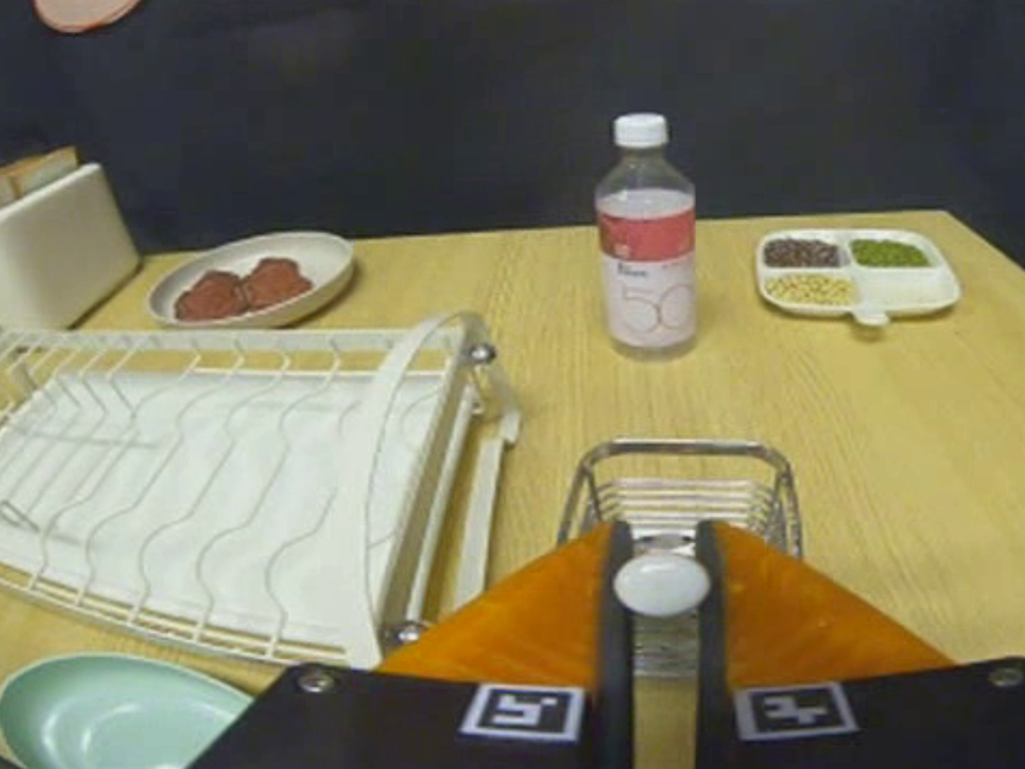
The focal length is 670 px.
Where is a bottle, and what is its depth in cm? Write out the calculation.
Position in the image: (640, 190)
Edge pixels: (643, 114), (648, 356)
Apparent size = √((648 - 643)² + (356 - 114)²) = 242 px
True size ≈ 14.6 cm
Depth = focal length × true size / apparent size = 670 × 14.6 / 242 = 40.4 cm
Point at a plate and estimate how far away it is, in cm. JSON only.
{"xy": [104, 718], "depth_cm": 19.7}
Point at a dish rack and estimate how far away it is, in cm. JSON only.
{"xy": [181, 481], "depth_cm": 33.8}
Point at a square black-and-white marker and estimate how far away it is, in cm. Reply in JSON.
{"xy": [515, 711], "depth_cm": 7.9}
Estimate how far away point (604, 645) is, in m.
0.100
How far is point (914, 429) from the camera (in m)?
0.340
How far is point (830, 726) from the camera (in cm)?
7.1
